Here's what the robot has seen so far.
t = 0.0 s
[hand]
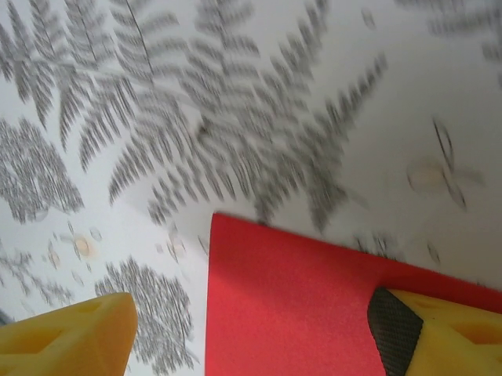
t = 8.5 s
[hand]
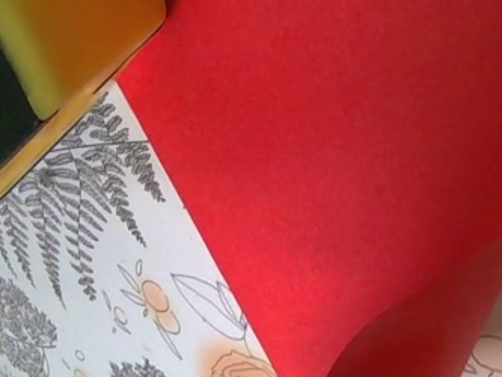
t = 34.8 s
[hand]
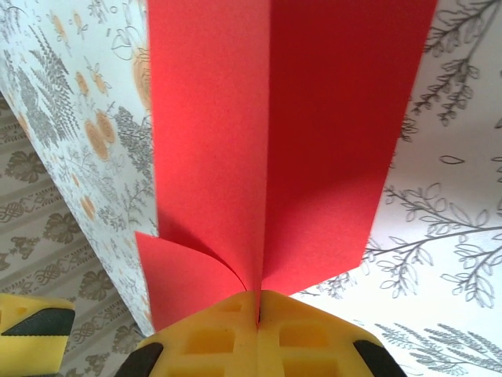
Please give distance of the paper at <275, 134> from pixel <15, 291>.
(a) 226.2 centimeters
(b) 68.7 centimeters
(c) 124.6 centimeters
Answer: b
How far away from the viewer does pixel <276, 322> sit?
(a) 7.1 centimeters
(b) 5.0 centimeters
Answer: a
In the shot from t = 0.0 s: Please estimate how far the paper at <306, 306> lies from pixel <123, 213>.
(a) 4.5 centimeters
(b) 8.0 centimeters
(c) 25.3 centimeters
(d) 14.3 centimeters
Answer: b
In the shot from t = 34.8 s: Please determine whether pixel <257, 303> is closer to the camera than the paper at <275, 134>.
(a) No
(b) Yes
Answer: b
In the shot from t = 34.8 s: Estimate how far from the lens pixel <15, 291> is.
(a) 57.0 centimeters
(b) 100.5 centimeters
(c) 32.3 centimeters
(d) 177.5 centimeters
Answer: a
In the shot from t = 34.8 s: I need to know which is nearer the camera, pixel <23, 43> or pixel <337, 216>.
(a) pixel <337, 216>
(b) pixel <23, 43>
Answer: a
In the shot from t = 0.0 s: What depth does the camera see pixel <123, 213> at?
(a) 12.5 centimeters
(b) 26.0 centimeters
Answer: a
